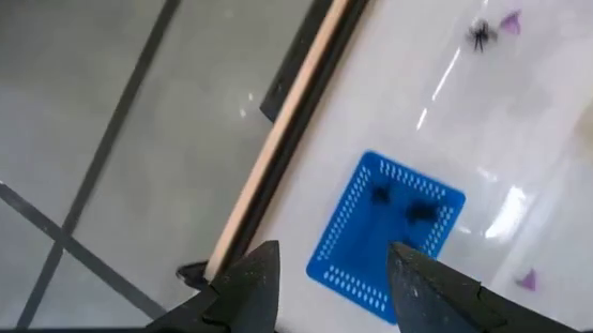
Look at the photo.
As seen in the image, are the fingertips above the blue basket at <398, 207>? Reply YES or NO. NO.
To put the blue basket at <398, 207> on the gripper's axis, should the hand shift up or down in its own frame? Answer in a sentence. In the gripper frame, pointing straight at the blue basket at <398, 207> requires the gripper to move down.
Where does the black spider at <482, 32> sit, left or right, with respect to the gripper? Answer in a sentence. To reach the black spider at <482, 32>, the hand has to go right.
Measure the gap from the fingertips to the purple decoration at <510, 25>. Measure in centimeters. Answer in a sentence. Distance from the claw tips to the purple decoration at <510, 25> is estimated at 41.4 centimeters.
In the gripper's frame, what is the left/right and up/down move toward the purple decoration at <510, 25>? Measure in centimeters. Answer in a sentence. In gripper coordinates, pointing the fingers straight at the purple decoration at <510, 25> calls for a shift of 22.2 centimeters to the right and 10.5 centimeters up.
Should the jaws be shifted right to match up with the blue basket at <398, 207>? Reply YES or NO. YES
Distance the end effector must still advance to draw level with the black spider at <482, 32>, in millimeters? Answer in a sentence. The approach depth from the fingertips to the black spider at <482, 32> is about 339 millimeters.
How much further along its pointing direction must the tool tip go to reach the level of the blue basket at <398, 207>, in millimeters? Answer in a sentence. Moving straight along its axis, the tool tip reaches the level of the blue basket at <398, 207> after 283 millimeters.
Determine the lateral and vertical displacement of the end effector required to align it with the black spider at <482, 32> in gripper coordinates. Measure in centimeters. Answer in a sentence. The alignment correction needed for the black spider at <482, 32> in gripper coordinates is 19.4 centimeters to the right and 9.7 centimeters up.
